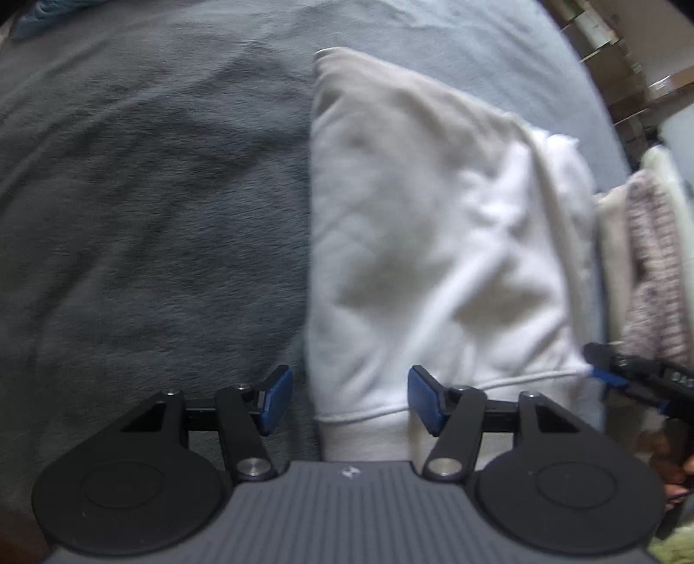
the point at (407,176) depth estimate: 17.5 cm
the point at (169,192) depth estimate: 17.1 cm
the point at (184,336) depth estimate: 16.9 cm
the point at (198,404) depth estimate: 9.0 cm
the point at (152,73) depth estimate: 16.5 cm
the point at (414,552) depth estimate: 3.9 cm
